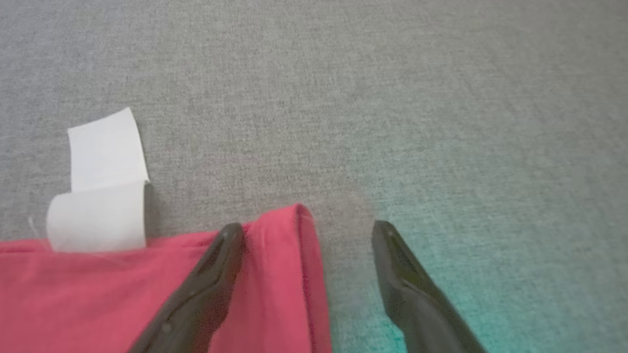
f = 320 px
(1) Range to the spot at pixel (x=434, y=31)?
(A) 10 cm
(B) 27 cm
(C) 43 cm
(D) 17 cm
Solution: D
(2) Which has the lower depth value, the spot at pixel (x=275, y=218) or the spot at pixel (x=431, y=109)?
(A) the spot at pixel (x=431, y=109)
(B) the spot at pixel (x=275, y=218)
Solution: B
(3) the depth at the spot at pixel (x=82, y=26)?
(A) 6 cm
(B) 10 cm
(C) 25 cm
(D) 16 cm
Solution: D
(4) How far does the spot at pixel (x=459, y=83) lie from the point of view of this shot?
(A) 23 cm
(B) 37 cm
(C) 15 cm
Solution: C
